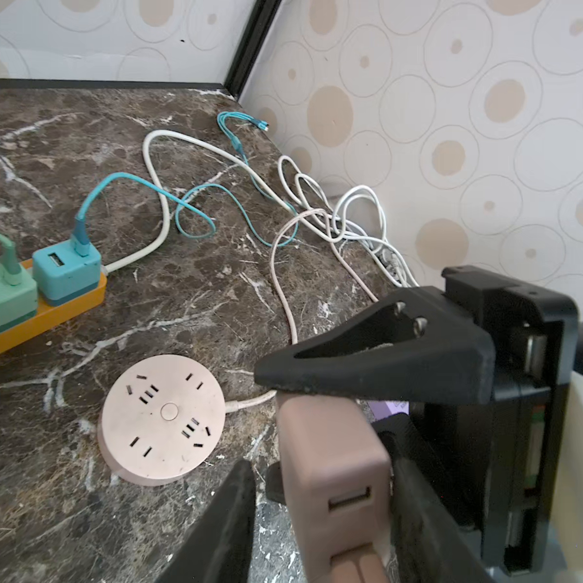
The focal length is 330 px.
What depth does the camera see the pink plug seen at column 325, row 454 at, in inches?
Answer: Roughly 3.4 in.
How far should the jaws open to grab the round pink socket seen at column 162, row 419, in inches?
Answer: 3.9 in
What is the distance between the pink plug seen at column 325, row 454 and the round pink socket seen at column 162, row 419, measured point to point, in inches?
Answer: Best guess: 9.7 in.
